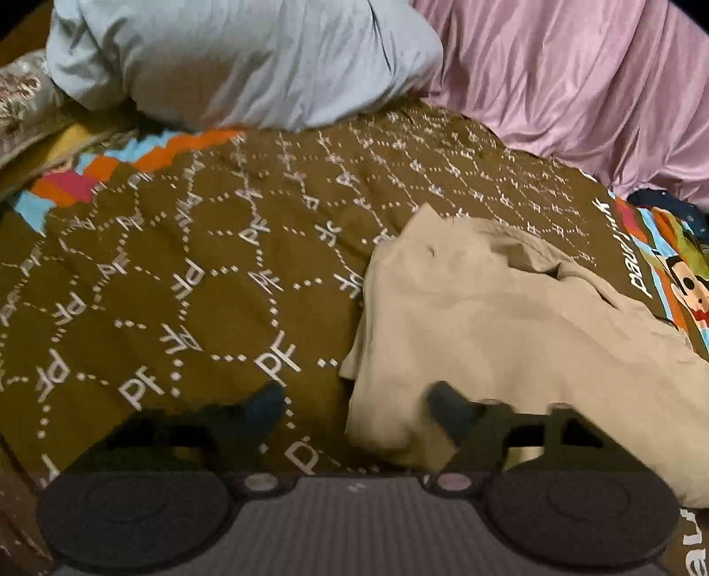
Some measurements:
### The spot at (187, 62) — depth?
329 millimetres

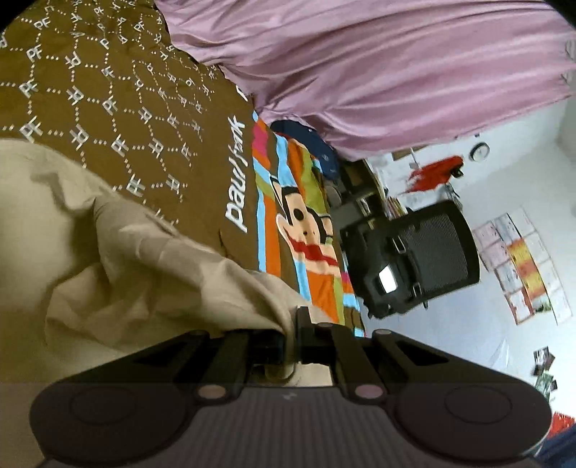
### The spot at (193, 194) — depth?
391 millimetres

